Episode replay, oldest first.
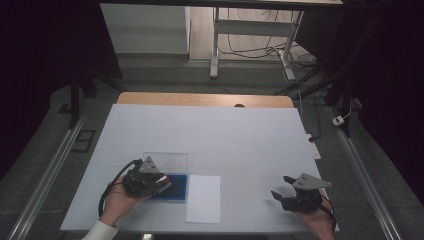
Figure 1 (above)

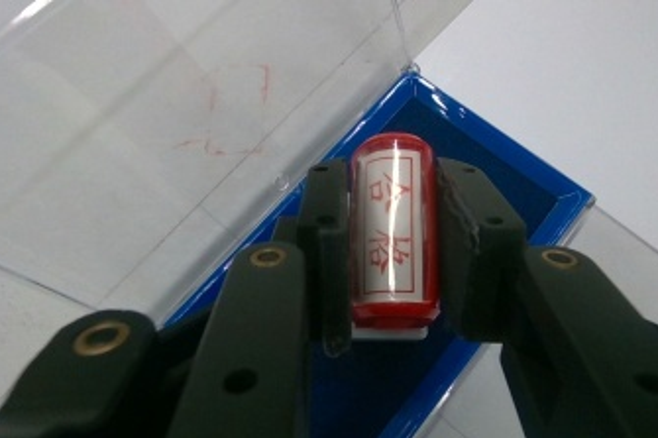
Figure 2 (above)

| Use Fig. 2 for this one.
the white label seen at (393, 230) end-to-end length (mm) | 37 |
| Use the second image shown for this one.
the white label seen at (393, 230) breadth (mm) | 15 |
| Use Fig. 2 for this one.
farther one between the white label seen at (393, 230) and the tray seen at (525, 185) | tray |
